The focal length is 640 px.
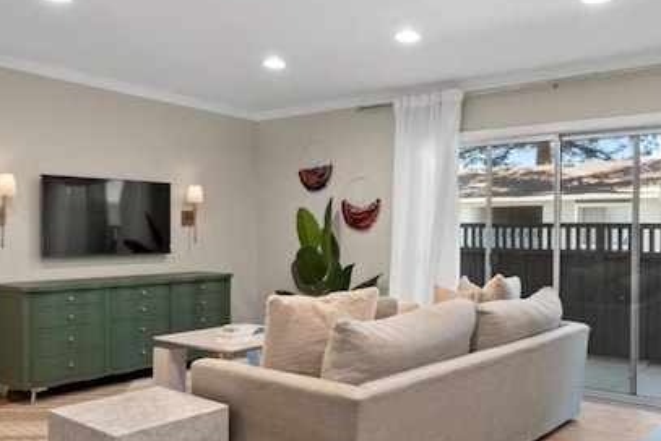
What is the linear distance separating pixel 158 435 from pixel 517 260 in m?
3.48

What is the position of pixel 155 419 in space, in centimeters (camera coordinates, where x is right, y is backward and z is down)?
(-66, -250, 76)

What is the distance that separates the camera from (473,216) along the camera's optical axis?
5.38 meters

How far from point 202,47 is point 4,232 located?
2034mm

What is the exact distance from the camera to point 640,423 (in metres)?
3.94

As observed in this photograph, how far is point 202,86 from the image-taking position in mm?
5814

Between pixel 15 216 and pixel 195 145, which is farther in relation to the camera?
pixel 195 145

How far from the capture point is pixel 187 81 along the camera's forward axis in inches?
222

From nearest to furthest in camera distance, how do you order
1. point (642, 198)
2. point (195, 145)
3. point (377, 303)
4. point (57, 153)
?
point (377, 303), point (642, 198), point (57, 153), point (195, 145)

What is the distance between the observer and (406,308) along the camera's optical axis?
12.2 feet

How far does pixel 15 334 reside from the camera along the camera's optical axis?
475 centimetres

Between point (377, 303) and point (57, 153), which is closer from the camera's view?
point (377, 303)

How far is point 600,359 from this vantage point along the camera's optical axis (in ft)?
15.5

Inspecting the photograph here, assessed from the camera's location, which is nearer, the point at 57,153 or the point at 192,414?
the point at 192,414

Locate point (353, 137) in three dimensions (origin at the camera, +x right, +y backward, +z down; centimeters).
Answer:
(22, -610, -79)

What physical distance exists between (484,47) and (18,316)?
373 centimetres

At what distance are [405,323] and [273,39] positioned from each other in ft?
7.75

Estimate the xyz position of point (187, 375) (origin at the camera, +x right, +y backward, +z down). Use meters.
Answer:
(-1.09, -5.07, 1.20)

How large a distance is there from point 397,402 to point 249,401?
2.06 ft

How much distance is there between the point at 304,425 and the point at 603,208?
3194 millimetres

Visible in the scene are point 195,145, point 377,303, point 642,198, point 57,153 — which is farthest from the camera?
point 195,145

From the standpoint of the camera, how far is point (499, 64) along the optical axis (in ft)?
15.6

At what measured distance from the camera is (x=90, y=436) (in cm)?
241
